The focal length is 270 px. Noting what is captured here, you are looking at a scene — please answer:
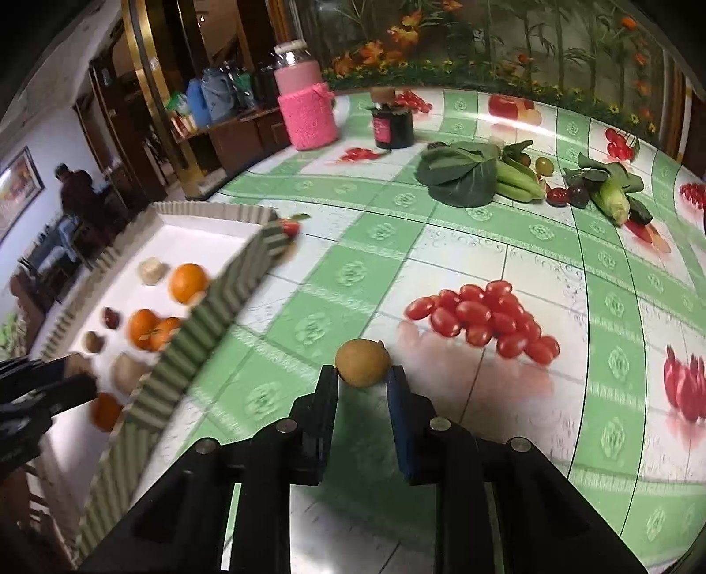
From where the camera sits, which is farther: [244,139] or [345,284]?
[244,139]

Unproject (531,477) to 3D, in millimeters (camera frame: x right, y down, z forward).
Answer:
(44, 45, 49)

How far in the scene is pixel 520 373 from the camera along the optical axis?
0.123 metres

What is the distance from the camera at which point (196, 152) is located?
148.1 cm

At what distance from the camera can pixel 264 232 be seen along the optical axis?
182 mm

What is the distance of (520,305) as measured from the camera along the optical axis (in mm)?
147

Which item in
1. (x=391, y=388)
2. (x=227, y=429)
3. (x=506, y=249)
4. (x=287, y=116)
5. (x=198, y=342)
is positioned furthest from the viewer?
(x=287, y=116)

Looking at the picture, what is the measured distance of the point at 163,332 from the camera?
137mm

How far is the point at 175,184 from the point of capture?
299.8 cm

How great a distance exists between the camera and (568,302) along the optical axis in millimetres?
142

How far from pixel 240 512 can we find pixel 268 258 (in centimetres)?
17.9

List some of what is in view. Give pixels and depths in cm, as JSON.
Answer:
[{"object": "small brown fruit", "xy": [363, 362], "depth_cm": 12.1}]

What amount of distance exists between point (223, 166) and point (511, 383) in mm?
1801

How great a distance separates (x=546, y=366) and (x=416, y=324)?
0.080 m

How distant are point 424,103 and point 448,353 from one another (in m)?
0.448

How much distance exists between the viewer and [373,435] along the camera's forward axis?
0.118m

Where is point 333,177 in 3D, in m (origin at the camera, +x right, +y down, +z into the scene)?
(-0.031, -0.147, 0.290)

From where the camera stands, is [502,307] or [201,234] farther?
[201,234]
